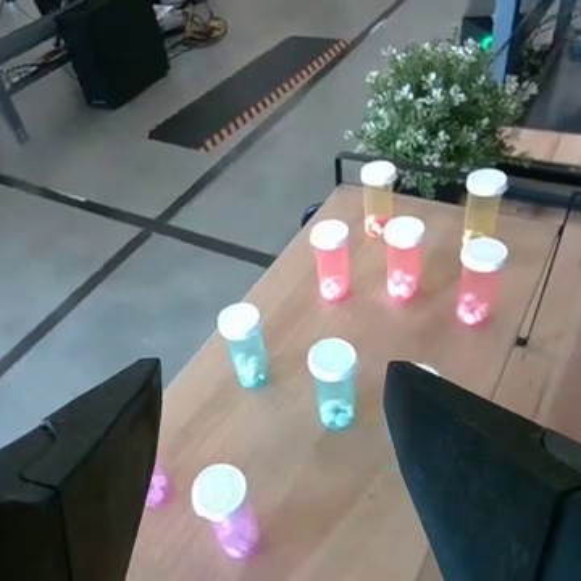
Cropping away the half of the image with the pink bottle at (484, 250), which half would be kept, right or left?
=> left
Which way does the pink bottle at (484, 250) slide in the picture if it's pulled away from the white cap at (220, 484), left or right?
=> right
